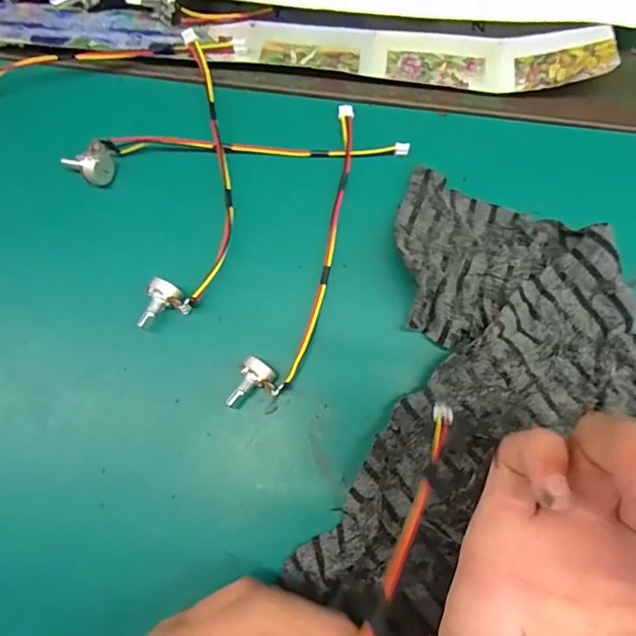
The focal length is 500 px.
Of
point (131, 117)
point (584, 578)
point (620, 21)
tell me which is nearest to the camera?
point (584, 578)

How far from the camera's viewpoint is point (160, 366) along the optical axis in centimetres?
24.3

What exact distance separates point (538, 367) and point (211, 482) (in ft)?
0.52

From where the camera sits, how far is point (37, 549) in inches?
8.91

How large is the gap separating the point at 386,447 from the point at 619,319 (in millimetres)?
119

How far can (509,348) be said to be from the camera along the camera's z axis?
8.68 inches

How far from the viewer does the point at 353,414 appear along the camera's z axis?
232mm

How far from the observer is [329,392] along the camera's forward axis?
235 millimetres

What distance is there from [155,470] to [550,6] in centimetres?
31.2

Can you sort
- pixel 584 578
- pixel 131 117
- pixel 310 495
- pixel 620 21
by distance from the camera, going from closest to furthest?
pixel 584 578 → pixel 310 495 → pixel 620 21 → pixel 131 117

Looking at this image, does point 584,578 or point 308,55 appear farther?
point 308,55

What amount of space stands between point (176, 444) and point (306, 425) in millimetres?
61

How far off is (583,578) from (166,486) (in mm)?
169

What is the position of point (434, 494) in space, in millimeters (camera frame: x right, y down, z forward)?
(51, 77, 216)

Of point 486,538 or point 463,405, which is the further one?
point 463,405

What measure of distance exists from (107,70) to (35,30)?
0.142ft

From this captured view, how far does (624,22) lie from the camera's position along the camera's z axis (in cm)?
25.3

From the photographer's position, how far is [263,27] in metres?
0.28

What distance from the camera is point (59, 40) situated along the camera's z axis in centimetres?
27.4

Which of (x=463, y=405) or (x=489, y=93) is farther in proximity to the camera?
(x=489, y=93)

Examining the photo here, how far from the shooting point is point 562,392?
222 mm

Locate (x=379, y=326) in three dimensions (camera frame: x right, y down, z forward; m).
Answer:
(0.030, 0.004, 0.245)

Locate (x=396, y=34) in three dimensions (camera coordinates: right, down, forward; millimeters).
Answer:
(43, -156, 272)
